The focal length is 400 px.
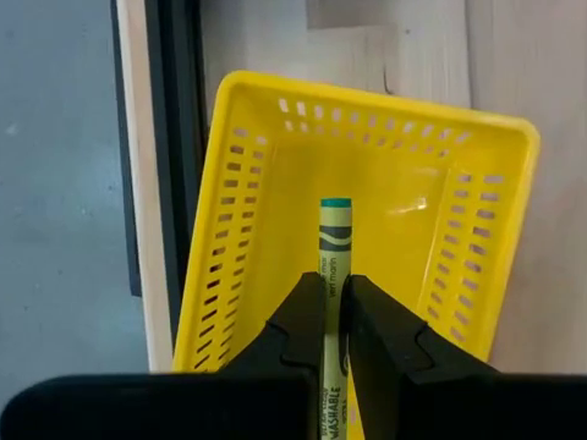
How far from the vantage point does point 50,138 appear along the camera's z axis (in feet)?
3.535

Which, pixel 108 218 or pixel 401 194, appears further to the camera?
pixel 108 218

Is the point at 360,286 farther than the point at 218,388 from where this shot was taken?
Yes

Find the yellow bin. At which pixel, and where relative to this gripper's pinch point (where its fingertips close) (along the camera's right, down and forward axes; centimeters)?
(236,159), offset (-3.5, -4.5, 5.2)

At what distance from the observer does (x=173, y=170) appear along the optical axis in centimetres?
18.7

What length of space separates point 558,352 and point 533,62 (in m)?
0.141

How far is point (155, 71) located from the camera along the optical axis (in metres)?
0.182

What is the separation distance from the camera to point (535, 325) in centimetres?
19.2

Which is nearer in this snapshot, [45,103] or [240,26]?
[240,26]

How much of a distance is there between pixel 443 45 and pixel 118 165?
102.8 centimetres

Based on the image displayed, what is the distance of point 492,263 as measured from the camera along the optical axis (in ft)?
0.458

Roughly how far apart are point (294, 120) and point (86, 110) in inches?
42.18

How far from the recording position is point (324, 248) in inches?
3.96

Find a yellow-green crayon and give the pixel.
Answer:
(335,238)

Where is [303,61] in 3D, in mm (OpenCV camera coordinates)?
(5, -77, 193)

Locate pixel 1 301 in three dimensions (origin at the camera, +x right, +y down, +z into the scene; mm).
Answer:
(-839, 234, 1141)

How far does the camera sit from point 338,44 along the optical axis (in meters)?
0.191

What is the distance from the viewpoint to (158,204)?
0.660 ft

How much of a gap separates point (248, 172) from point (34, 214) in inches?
45.72
